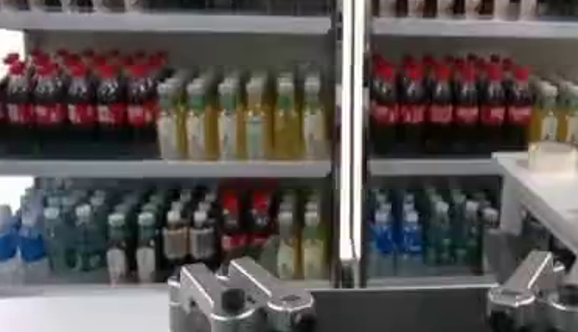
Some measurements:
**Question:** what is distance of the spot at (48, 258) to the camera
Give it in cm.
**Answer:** 143.7cm

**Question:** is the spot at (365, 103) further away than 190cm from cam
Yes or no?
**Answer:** No

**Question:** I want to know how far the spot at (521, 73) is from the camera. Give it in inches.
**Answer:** 50.7in

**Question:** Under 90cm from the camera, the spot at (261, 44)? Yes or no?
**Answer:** No

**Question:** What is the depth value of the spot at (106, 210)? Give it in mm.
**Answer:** 1464mm

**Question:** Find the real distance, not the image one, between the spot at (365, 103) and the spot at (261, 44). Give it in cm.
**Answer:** 54.8cm

